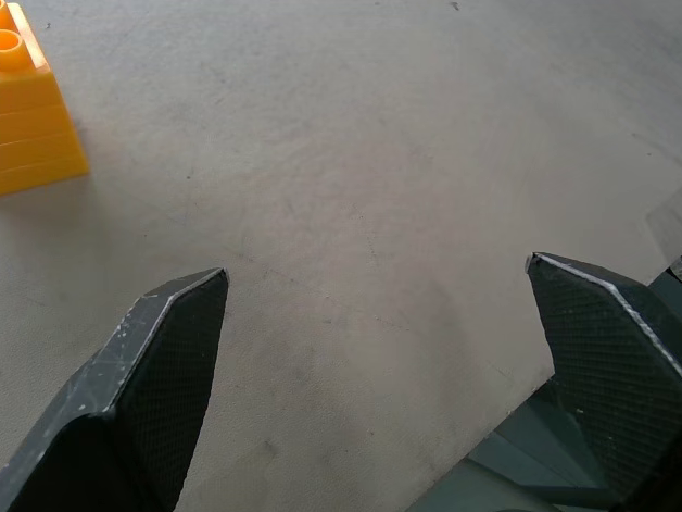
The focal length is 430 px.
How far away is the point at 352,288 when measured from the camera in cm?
13.3

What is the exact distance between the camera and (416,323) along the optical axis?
13.2 cm

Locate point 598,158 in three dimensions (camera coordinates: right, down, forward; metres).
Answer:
(0.120, -0.046, 0.198)

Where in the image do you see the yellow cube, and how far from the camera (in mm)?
[25, 114], 113 mm

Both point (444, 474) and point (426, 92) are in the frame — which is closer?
point (444, 474)

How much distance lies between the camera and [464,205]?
0.532 ft

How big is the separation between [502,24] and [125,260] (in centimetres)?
24.2

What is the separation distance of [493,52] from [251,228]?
17.5cm

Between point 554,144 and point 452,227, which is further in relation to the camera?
point 554,144

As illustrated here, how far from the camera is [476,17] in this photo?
9.60 inches

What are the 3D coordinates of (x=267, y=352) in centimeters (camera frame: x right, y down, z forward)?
(-2.0, 2.6, 11.6)

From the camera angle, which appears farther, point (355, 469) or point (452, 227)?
point (452, 227)

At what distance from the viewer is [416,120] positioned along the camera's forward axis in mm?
182

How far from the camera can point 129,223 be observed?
12.6cm

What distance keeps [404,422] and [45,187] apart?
0.125 meters

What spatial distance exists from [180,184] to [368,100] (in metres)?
0.088

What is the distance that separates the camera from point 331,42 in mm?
198

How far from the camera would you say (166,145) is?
0.474 feet
